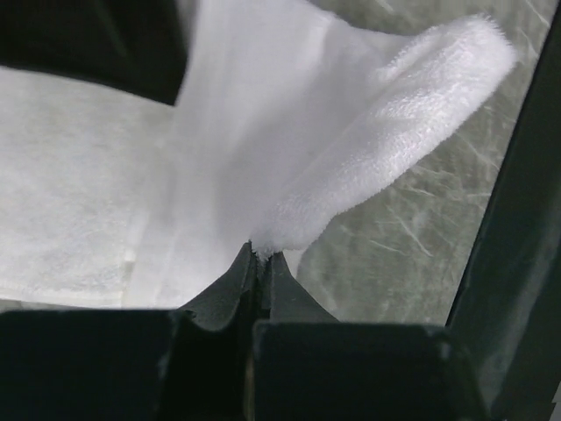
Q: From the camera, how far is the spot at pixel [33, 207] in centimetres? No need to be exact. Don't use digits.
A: eighteen centimetres
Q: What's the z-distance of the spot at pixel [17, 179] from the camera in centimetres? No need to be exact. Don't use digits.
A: eighteen centimetres
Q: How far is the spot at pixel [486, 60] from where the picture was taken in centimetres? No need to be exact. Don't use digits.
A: thirteen centimetres
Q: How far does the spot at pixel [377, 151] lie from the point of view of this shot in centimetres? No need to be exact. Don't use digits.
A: thirteen centimetres
